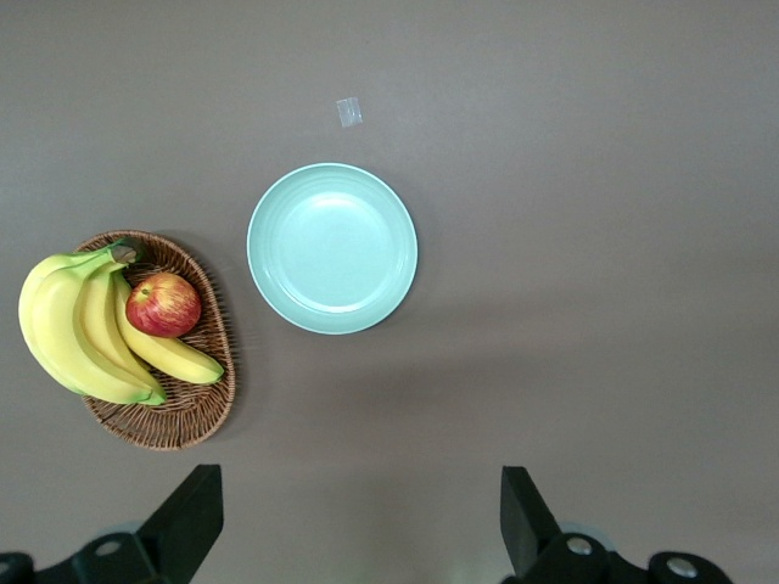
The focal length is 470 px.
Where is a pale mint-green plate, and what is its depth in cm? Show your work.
Position in the image: (331, 242)
Edge pixels: (332, 163), (332, 333)
Size in pixels = 333 - 163 = 170 px
Real size ≈ 19.7 cm
Depth = focal length * real size / size in pixels = 470 * 19.7 / 170 = 54.5 cm
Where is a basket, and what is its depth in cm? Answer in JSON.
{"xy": [192, 413], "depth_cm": 60.8}
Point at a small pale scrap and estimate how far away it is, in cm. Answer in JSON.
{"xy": [349, 112], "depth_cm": 53.5}
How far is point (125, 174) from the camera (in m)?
0.562
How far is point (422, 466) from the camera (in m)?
0.617
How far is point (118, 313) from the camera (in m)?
0.539
